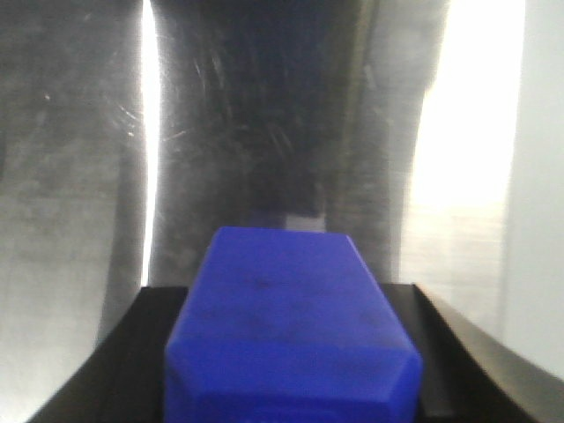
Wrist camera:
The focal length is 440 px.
the spot at pixel (x=456, y=271) depth (from camera) (centimetres): 18.7
viewer distance to the spot at pixel (x=340, y=100) (centimetres): 19.4
closest between the spot at pixel (x=524, y=399) and the spot at pixel (x=367, y=98): spot at pixel (x=524, y=399)
